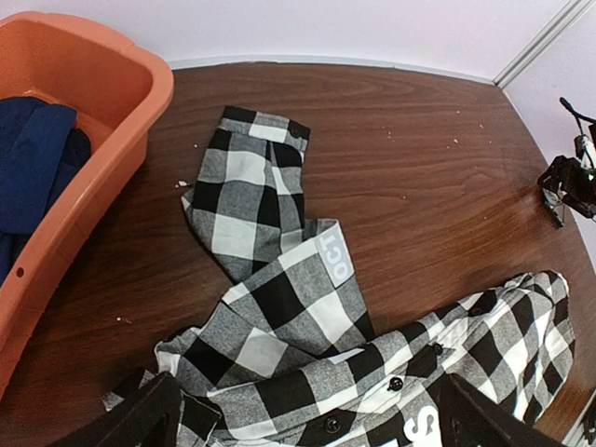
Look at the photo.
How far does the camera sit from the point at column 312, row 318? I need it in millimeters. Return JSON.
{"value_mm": 259}
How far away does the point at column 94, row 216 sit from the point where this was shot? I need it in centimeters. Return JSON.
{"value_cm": 22.1}
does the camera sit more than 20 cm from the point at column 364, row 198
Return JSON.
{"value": true}
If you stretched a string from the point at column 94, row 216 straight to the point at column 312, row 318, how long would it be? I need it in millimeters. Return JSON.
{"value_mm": 204}
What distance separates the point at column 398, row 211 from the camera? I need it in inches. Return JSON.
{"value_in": 14.1}
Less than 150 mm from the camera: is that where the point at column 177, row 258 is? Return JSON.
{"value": false}
